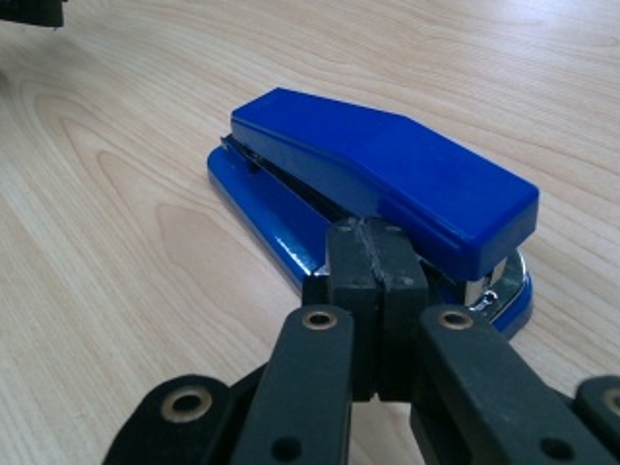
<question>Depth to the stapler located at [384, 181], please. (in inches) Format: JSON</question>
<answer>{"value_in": 3.8}</answer>
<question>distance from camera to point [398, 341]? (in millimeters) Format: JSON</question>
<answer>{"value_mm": 78}</answer>
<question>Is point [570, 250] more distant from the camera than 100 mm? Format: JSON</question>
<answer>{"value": true}</answer>
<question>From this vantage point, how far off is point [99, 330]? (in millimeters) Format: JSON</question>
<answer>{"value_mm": 150}</answer>
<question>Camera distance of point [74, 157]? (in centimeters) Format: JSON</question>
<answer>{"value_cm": 21.8}</answer>
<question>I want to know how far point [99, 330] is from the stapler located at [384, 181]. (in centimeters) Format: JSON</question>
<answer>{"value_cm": 11.5}</answer>
